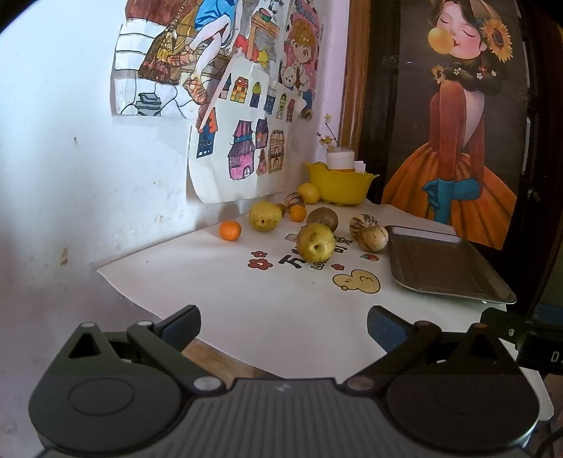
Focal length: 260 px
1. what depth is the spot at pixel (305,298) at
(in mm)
approximately 271 mm
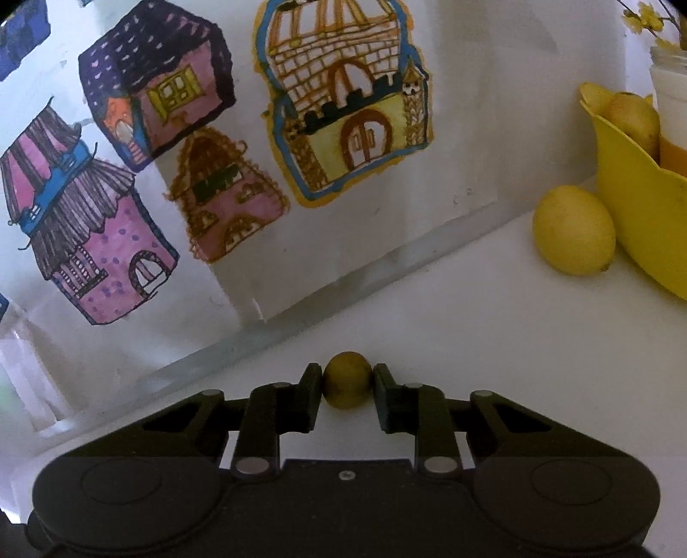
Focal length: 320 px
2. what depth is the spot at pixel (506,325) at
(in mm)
approximately 170 mm
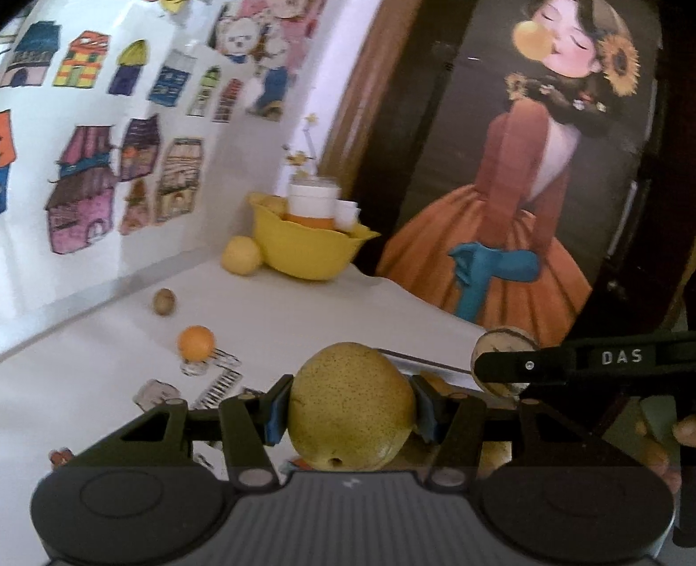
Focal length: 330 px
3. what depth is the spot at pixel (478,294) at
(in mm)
approximately 838 mm
